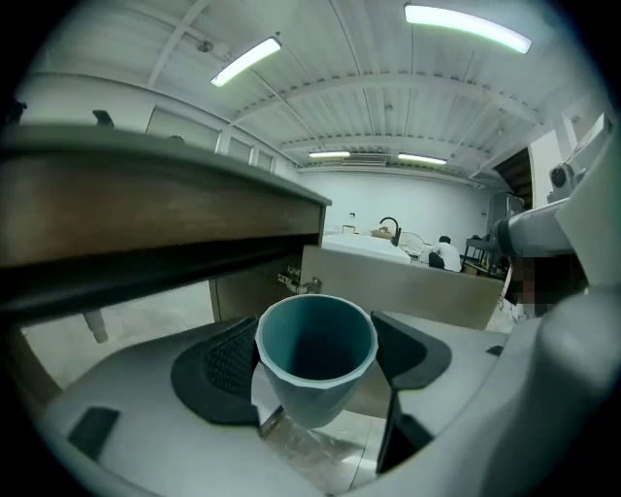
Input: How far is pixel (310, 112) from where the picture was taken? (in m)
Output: Roughly 2.309 m.
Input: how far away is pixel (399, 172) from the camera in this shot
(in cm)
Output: I'd estimate 366.6 cm.
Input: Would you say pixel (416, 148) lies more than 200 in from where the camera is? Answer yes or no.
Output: No.
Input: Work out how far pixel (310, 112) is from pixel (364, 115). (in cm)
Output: Approximately 105.8 cm.
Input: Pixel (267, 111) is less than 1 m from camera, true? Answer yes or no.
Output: No.
